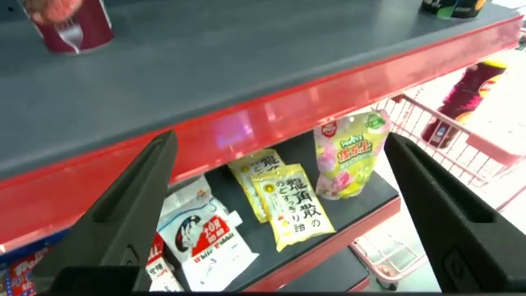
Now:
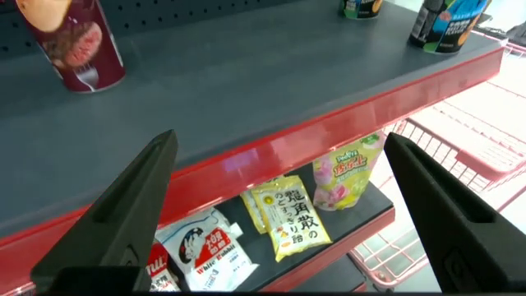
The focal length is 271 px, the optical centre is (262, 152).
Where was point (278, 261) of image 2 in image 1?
[279, 250]
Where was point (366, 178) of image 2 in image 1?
[371, 165]
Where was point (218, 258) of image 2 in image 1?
[216, 247]
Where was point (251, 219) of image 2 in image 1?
[252, 208]
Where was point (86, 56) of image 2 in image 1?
[69, 10]
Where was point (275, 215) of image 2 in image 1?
[276, 203]
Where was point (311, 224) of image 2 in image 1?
[314, 212]
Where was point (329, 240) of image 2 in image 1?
[332, 229]
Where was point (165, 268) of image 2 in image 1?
[160, 256]
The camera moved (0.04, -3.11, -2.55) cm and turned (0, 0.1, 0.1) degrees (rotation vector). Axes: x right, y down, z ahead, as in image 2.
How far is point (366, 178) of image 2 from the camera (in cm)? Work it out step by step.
In image 1: (371, 165)
Lens distortion: small
Corrected for the turn = (371, 165) rotated by (0, -0.1, -0.1) degrees = (370, 165)
Disparity in y = 165 − 178 = -13 px
Pixels from centre = 165 − 152 = 13 px
Depth = (focal length × move down − pixels from centre × move ahead) / disparity = (271 × (-3.11) − 13 × (-2.55)) / (-13) = (-842.81 − (-33.15)) / (-13) = -809.66 / (-13) = 62.3 cm
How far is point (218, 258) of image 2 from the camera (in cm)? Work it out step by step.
In image 1: (216, 247)
Lens distortion: small
Corrected for the turn = (216, 247) rotated by (0, -0.1, -0.1) degrees = (216, 247)
Disparity in y = 247 − 258 = -11 px
Pixels from centre = 247 − 152 = 95 px
Depth = (focal length × move down − pixels from centre × move ahead) / disparity = (271 × (-3.11) − 95 × (-2.55)) / (-11) = (-842.81 − (-242.25)) / (-11) = -600.56 / (-11) = 54.6 cm
